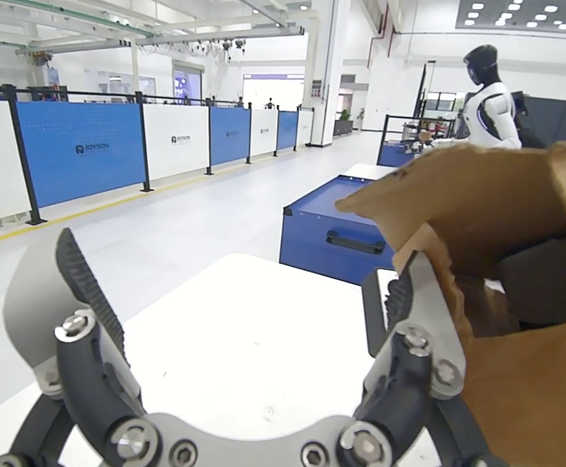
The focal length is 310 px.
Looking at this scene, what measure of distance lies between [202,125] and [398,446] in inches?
185.12

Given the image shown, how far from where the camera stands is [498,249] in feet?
0.420

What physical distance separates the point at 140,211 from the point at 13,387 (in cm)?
213.0

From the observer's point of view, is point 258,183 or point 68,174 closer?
point 68,174

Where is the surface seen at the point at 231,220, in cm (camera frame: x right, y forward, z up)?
(-49.8, 296.3, 12.1)

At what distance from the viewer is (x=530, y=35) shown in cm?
656.2

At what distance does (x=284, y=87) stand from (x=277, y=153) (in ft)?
4.752

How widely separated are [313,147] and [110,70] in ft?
14.125

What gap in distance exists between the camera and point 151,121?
351.0 cm

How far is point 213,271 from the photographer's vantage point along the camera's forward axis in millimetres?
744

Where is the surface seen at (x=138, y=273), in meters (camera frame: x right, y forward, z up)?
(-0.940, 1.914, -0.263)

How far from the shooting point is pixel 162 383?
427mm

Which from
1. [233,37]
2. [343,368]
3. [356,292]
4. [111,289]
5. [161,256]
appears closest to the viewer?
[343,368]

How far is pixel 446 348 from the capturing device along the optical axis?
0.091 m

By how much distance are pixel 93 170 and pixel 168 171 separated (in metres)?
1.109

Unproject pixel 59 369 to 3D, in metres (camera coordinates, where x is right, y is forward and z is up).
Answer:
(-0.051, 0.063, -0.031)

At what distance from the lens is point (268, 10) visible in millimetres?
6091

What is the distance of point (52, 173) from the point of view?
2.525 m

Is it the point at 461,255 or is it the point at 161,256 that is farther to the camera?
the point at 161,256

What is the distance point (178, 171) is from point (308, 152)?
3.234 metres

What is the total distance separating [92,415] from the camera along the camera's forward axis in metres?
0.059

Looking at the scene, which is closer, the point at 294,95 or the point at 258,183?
the point at 258,183

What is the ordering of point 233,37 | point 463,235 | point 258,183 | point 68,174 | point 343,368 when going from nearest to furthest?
point 463,235, point 343,368, point 68,174, point 258,183, point 233,37
